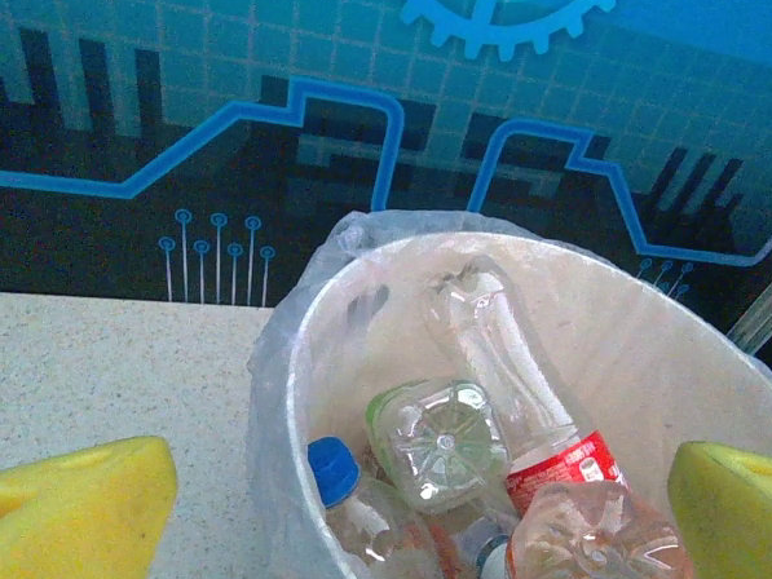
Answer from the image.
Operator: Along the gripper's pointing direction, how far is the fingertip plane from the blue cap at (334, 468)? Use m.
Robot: About 0.107 m, forward only.
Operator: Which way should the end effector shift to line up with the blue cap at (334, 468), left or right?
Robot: For the blue cap at (334, 468), it's left.
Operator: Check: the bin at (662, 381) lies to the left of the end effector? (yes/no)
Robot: No.
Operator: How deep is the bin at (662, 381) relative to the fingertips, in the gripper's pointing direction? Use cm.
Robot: About 19.6 cm, forward only.
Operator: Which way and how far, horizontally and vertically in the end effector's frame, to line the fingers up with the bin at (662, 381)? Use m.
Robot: Shift 0.157 m right and 0.134 m down.
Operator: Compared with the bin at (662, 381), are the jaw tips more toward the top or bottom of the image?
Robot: The jaw tips are closer to the bottom edge than the bin at (662, 381).
